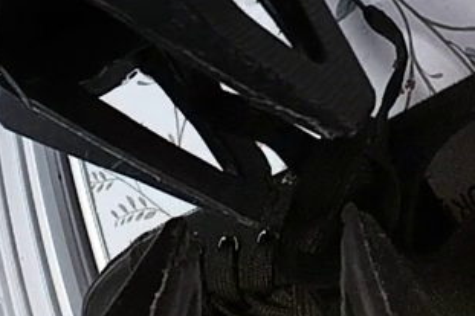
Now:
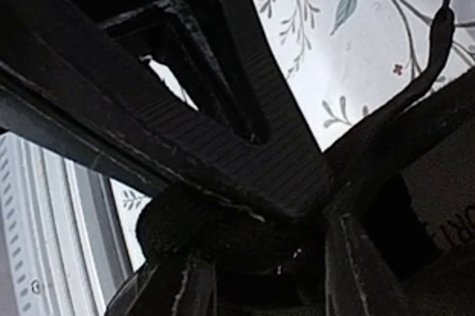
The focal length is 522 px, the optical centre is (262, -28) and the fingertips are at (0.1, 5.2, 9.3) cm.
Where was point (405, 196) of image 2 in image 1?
[424, 175]
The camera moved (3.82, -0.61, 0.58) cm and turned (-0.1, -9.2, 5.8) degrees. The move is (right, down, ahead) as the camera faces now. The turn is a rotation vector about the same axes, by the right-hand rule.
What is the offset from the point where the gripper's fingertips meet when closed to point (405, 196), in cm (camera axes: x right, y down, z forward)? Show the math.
Same point in image 1: (424, 175)
Lens distortion: large, but it mostly cancels out here
Without the rotation = (424, 175) rotated by (0.1, 9.2, -5.8) degrees = (543, 165)
Parallax in x = 543 − 405 = 138 px
Pixels from centre = 543 − 262 = 281 px
Depth = (focal length × move right − pixels from centre × move ahead) / parallax = (522 × 3.82 − 281 × 0.58) / 138 = (1994.04 − 162.98) / 138 = 1831.06 / 138 = 13.3 cm
Right of the camera ≈ 4.0 cm
Down from the camera ≈ 6.3 cm
From the fingertips = (right, down, depth) − fingertips = (4.0, 6.3, 13.3) − (0.1, 5.2, 9.3) = (3.9, 1.1, 4.0) cm
Is that point where the fingertips would close? no
